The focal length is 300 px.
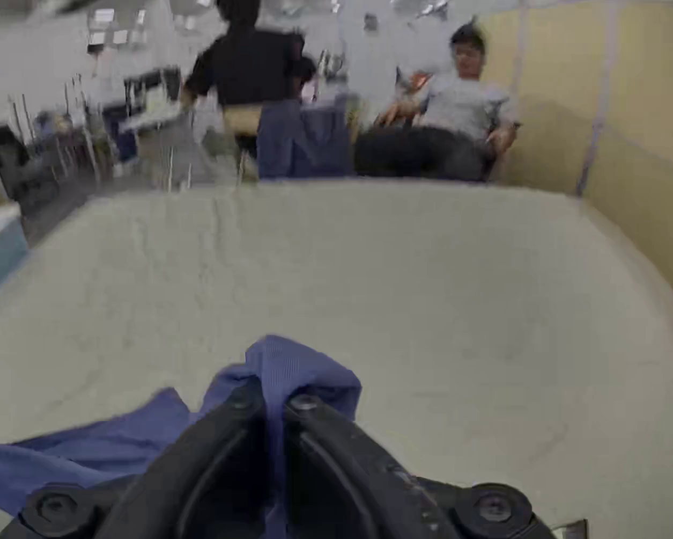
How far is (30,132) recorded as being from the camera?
2.373m

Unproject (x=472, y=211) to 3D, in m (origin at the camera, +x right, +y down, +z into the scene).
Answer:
(0.393, -0.157, 0.817)

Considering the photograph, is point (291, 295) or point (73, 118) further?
point (73, 118)

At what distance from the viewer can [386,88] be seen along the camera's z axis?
17.806 feet

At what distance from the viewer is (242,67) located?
985 mm

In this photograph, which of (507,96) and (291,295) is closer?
(291,295)

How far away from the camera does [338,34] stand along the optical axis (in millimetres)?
5107

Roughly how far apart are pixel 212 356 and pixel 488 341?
459 millimetres

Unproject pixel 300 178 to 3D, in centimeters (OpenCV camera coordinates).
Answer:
(-13.3, -34.9, 112.8)

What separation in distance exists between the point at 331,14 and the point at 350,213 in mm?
6505

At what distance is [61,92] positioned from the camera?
2.884m

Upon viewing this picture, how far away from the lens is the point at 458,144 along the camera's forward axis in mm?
1153

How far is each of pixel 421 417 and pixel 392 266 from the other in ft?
1.066

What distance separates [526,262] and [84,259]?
1155mm

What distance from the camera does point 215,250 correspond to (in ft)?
2.245

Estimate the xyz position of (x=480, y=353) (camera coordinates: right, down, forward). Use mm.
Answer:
(238, 137, 458)

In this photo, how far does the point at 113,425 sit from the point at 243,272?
0.393 meters

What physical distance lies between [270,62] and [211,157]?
1.244 meters

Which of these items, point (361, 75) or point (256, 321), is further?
point (361, 75)

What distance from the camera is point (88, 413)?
339 millimetres

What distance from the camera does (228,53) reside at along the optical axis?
0.969m

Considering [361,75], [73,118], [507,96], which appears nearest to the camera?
[507,96]

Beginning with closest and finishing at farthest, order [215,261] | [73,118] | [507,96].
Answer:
[215,261] → [507,96] → [73,118]
